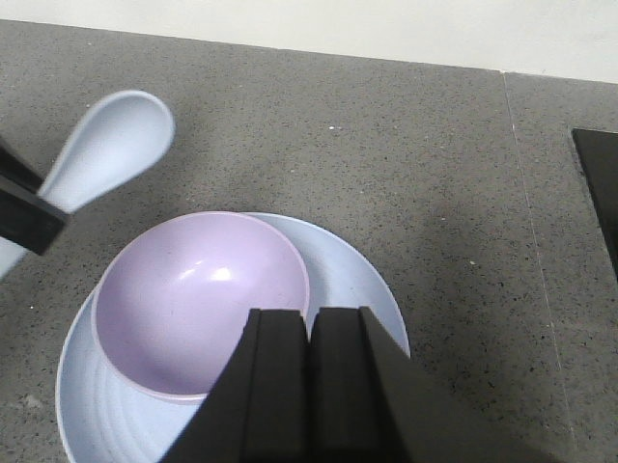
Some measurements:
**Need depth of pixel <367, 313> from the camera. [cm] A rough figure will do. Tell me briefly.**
11cm from the camera.

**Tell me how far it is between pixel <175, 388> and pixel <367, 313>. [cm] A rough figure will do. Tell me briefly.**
22cm

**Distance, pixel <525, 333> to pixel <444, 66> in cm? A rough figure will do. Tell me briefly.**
About 35cm.

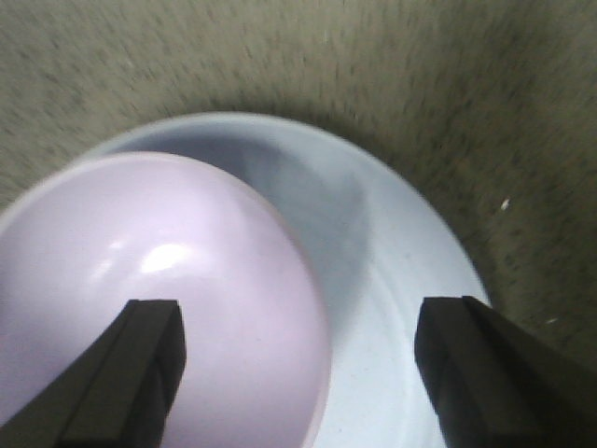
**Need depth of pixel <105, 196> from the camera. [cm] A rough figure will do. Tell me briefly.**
18cm from the camera.

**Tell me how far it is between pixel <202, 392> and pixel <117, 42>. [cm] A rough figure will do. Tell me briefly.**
18cm

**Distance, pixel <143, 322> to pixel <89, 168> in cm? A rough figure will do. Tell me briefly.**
About 10cm.

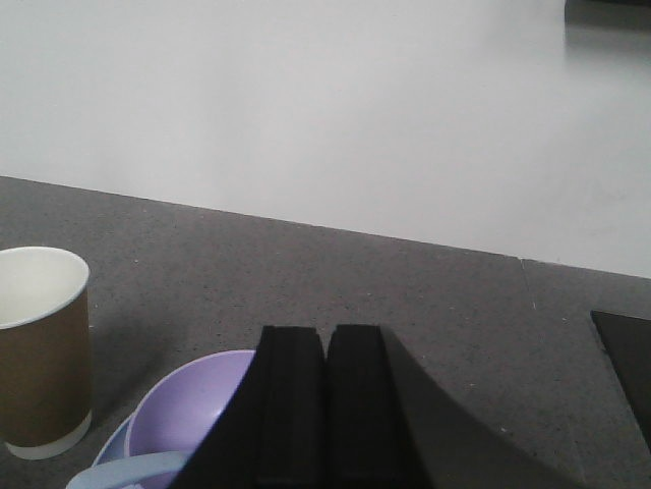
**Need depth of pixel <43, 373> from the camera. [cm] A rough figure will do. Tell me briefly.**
32cm from the camera.

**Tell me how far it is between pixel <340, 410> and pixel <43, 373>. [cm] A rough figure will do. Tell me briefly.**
31cm

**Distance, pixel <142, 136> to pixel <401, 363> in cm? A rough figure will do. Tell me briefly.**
About 67cm.

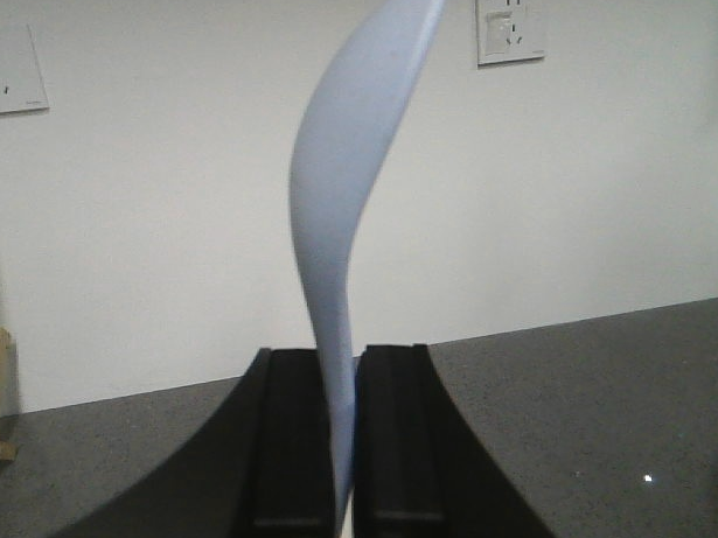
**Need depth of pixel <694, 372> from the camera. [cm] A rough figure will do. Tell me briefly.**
69cm from the camera.

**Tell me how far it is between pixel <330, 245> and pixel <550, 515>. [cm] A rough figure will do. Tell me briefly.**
50cm

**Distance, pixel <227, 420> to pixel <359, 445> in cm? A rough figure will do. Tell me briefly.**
About 2cm.

